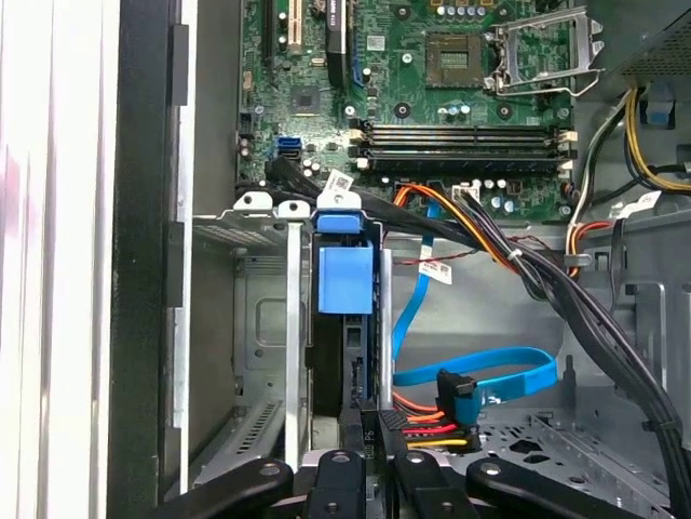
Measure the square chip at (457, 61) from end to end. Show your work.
Real size ≈ 4.0 cm
Opposite edges: (427, 61), (482, 61)
Size in pixels = 482 - 427 = 55 px
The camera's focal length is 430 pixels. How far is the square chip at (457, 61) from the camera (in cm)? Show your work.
Depth = focal length × real size / size in pixels = 430 × 4.0 / 55 = 31.3 cm
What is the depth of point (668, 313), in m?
0.22
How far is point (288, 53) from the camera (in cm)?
31.6
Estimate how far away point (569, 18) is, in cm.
29.8
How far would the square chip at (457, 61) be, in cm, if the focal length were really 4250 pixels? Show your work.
Depth = focal length × real size / size in pixels = 4250 × 4.0 / 55 = 309.1 cm
